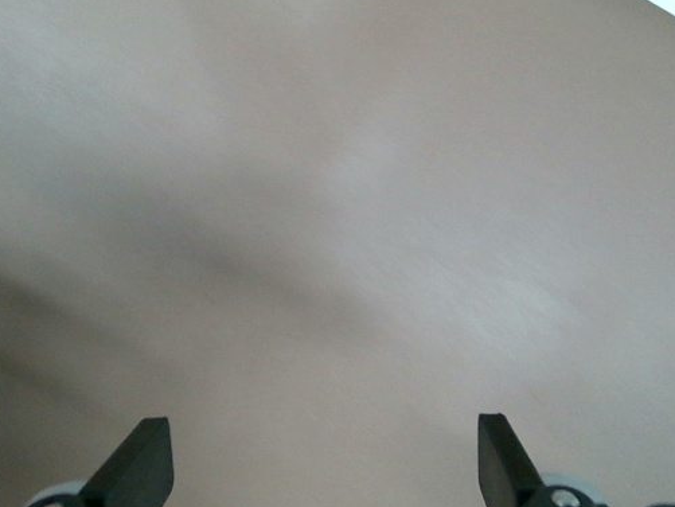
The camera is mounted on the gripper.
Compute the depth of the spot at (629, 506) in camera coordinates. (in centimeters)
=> 36.7 cm
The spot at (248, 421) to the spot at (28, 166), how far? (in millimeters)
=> 222 mm
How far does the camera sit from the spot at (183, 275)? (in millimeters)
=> 351 mm
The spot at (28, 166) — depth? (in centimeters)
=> 34.5 cm
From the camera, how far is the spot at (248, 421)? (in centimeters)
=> 35.7 cm
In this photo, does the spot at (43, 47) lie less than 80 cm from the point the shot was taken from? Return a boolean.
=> true
